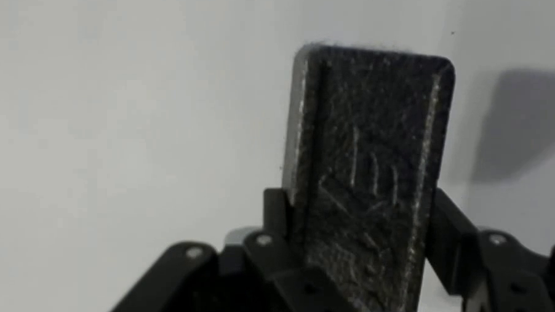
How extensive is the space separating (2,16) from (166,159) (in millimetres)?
104

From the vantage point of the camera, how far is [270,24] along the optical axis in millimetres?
231

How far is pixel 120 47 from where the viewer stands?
0.223 m

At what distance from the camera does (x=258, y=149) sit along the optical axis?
0.777 feet

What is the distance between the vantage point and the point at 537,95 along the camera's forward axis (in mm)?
254

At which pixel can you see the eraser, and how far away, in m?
(372, 126), 0.152 m

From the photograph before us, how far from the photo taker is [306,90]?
14.9 cm

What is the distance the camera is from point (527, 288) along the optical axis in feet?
0.316

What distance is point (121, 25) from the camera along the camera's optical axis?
22.2cm

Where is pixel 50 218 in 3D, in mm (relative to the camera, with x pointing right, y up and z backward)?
(-116, -32, -228)

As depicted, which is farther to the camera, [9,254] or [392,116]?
[9,254]

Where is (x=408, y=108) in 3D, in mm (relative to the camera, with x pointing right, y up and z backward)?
(43, 16, -152)

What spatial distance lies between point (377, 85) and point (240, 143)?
0.331ft

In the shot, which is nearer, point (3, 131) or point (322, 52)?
point (322, 52)

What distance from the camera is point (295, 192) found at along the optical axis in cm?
15.2

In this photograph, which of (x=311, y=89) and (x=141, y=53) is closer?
(x=311, y=89)

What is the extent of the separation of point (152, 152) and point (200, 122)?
2.9cm

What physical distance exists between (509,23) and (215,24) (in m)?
0.158
